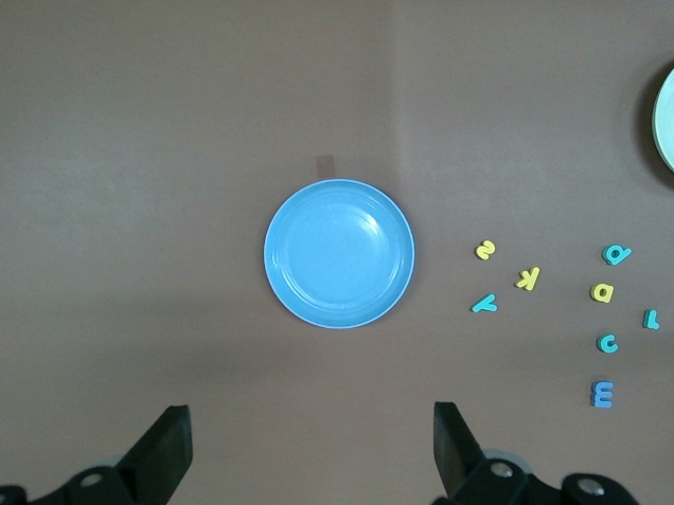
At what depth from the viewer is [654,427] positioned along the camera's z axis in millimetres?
572

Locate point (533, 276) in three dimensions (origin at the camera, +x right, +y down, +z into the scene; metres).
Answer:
(0.271, 0.034, 0.561)

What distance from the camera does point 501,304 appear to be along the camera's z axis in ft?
1.855

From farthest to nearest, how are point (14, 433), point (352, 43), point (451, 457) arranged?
1. point (14, 433)
2. point (352, 43)
3. point (451, 457)

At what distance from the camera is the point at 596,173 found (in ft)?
1.815

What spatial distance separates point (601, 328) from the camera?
1.856 ft

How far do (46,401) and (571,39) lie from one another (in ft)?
2.893

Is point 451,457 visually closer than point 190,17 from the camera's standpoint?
Yes

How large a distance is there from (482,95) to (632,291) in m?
0.341

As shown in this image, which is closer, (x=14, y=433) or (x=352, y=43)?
(x=352, y=43)

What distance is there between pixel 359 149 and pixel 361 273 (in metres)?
0.167

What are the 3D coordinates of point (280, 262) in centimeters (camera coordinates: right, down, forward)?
(-7.6, 1.3, 55.2)

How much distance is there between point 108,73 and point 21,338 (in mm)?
388

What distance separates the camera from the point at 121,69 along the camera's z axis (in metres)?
0.552

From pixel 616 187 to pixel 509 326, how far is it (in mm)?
239

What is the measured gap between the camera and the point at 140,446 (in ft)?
0.392

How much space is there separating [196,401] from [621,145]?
686mm

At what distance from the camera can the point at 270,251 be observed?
545 millimetres

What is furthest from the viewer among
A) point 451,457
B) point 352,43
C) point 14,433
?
point 14,433

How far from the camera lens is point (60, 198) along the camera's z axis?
564 mm

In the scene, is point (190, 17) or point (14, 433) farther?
point (14, 433)

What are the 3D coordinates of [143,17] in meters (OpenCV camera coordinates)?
(-0.258, -0.313, 0.547)

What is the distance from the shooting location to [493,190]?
0.556 meters
